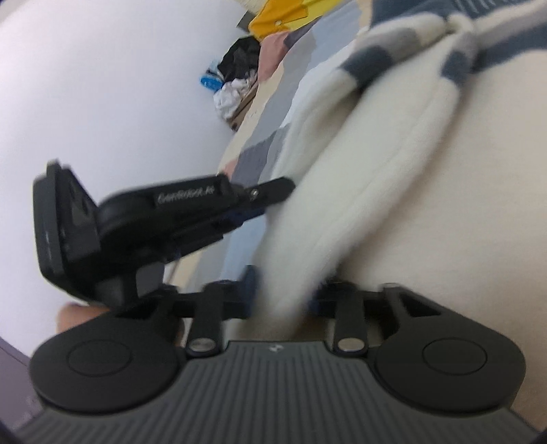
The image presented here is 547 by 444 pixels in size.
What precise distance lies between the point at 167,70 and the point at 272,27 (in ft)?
2.358

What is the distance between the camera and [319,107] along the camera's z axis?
17.2 cm

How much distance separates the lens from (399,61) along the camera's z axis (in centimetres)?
16.0

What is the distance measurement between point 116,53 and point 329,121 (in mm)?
1591

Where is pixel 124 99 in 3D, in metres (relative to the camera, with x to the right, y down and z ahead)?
(-0.836, -0.598, 1.092)

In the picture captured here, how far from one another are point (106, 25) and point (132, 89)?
0.616 m

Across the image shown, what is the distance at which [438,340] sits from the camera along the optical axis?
5.1 centimetres

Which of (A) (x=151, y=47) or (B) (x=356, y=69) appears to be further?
(A) (x=151, y=47)

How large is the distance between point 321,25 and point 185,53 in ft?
3.618

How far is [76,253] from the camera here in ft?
0.385

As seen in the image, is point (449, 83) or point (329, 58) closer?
point (449, 83)

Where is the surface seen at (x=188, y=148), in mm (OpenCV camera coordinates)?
(-480, -330, 1260)

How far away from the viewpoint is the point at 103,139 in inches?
40.30

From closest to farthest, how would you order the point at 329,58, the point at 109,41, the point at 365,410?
the point at 365,410 < the point at 329,58 < the point at 109,41

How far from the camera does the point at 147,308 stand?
76 mm

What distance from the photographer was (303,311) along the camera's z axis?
0.102 metres

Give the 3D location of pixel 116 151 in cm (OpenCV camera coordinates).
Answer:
(-81.5, -29.2, 105.8)

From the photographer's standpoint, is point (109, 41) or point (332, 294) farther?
point (109, 41)

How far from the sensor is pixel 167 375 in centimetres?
4.3

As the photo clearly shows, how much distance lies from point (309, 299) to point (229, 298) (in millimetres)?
33

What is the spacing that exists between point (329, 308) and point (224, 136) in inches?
55.17

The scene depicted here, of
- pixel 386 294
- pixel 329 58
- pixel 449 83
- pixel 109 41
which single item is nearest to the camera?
pixel 386 294

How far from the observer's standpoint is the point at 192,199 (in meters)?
0.144
